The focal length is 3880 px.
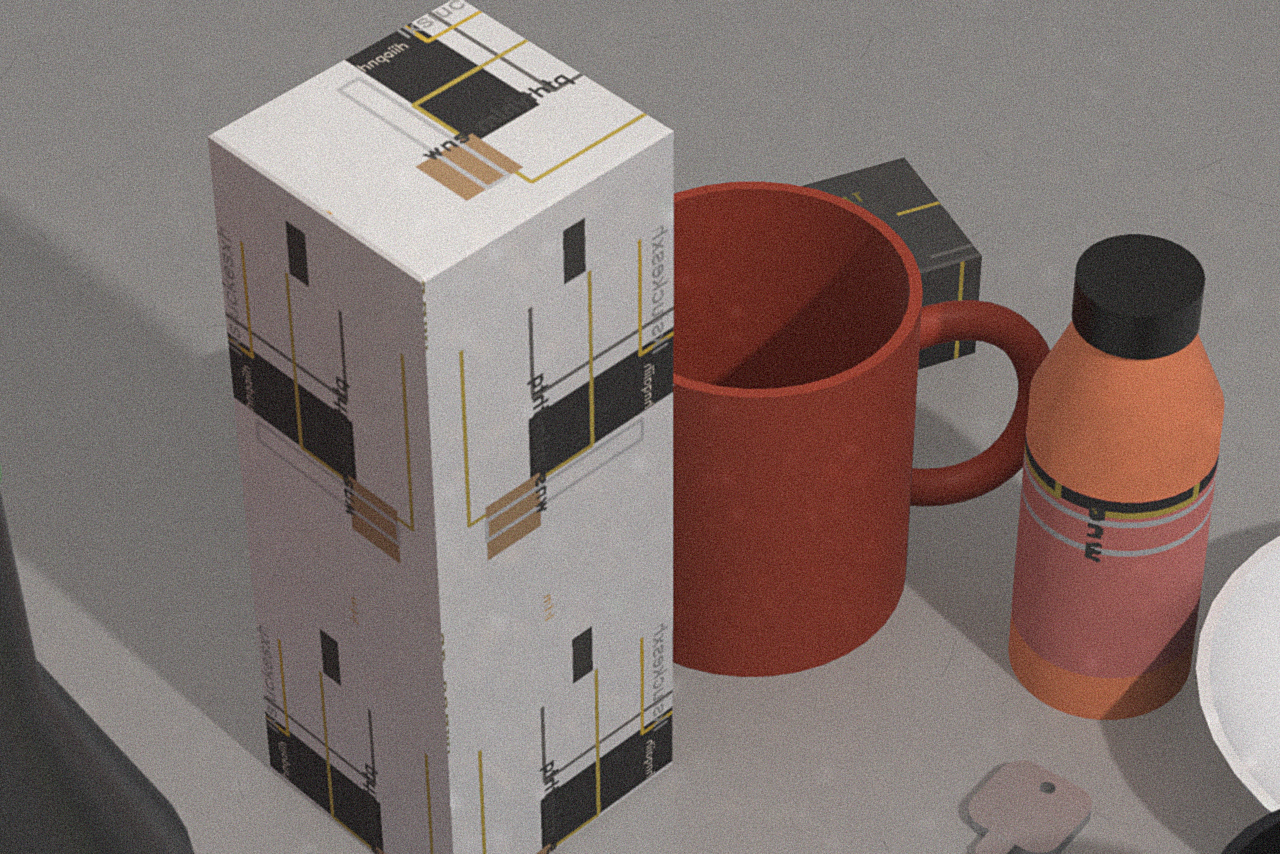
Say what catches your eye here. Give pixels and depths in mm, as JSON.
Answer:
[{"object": "mug", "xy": [813, 454], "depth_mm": 928}, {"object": "box", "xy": [455, 435], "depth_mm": 819}]

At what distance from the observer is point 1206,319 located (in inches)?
42.44

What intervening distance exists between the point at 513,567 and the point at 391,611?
1.16 inches

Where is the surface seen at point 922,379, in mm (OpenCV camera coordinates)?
(77, -13, 1060)

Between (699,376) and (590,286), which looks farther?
(699,376)

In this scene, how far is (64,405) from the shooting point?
105.3 centimetres

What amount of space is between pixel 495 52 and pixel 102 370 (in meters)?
0.260

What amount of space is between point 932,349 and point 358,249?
0.296 meters

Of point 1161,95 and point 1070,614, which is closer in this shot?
point 1070,614

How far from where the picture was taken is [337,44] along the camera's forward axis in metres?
1.175

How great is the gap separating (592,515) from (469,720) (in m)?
0.054

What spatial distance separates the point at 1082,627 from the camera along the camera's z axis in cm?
94.5

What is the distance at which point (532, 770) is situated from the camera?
0.907 metres

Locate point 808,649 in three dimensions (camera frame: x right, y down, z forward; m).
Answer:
(0.042, 0.056, 0.973)

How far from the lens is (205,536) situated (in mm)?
1015

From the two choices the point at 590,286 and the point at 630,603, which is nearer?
the point at 590,286

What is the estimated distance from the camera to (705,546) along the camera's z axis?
94.8cm

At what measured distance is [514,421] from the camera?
83.2cm
